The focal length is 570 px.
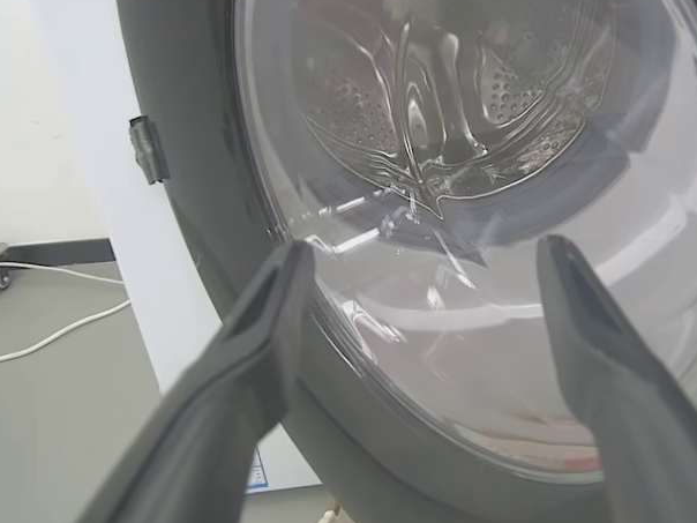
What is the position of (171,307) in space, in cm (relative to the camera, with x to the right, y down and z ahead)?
(-15.2, 3.9, 53.5)

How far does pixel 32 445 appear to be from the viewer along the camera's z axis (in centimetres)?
83.1

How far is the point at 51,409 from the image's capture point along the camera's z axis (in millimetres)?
885

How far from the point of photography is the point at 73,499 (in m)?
0.734

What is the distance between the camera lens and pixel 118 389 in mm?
901

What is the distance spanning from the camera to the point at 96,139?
450mm

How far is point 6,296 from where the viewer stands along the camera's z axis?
1.145 meters

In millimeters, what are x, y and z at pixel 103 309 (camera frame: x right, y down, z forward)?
(-418, 80, 1075)

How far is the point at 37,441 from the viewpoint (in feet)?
2.745

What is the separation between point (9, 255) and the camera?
1.182 meters

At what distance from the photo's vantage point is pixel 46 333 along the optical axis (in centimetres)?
103.8
